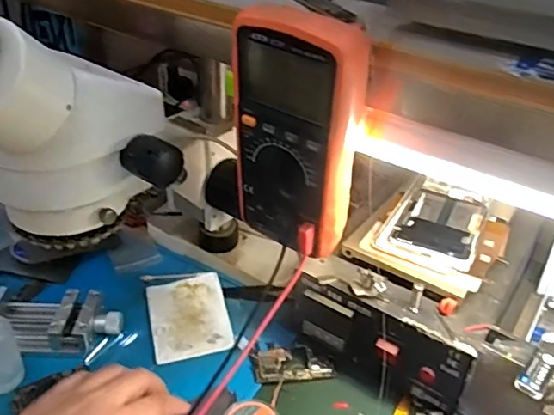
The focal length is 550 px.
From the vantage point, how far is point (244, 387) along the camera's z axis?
481 mm

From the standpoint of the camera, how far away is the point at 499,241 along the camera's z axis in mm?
499

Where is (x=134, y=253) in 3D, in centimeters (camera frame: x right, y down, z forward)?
(-15.9, 5.1, 62.3)

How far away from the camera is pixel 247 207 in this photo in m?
0.439

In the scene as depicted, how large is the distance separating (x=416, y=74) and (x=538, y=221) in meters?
0.295

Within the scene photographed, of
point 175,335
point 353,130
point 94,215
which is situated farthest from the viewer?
point 175,335

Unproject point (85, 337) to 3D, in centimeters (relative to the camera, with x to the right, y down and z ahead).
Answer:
(-16.9, 11.5, 49.7)

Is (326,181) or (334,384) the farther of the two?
(334,384)

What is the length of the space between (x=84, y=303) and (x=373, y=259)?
0.268 meters

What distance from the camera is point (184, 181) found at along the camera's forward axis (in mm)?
499

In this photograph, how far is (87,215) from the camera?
1.331ft

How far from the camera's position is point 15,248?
0.596 meters

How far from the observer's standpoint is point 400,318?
44.6 cm

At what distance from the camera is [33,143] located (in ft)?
1.109

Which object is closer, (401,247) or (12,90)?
(12,90)

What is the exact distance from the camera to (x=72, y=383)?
0.412m

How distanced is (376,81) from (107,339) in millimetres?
330

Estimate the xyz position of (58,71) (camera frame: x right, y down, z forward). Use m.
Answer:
(-0.131, -0.082, 0.333)

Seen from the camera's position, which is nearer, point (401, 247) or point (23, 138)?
point (23, 138)

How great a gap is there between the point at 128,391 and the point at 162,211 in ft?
0.920

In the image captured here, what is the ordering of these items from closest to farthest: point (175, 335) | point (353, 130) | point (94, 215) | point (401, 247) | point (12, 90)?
point (12, 90)
point (353, 130)
point (94, 215)
point (401, 247)
point (175, 335)

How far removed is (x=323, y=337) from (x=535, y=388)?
0.180 meters

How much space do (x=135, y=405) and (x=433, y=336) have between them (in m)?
0.229
